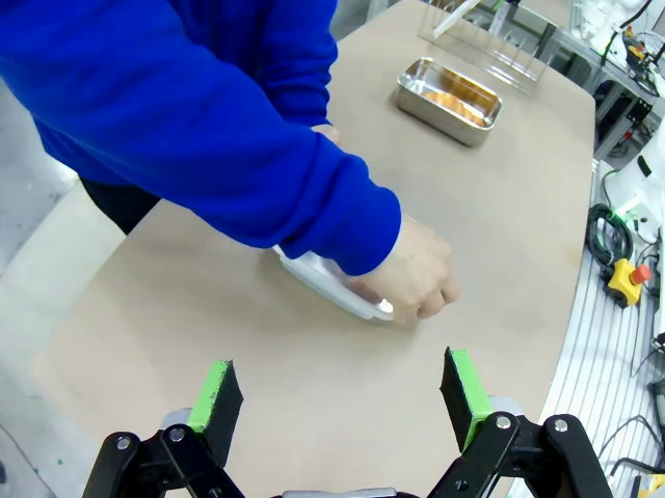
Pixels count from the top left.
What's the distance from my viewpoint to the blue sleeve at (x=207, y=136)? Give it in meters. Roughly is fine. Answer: It's 0.24 meters away.
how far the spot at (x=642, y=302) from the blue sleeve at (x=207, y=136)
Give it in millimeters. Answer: ~949 millimeters
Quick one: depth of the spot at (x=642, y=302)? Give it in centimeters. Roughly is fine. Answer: About 67 centimeters from the camera.
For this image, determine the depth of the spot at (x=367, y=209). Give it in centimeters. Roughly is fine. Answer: Around 31 centimeters.
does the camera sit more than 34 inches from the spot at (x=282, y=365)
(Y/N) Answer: N
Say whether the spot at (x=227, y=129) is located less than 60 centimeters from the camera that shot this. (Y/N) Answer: Y
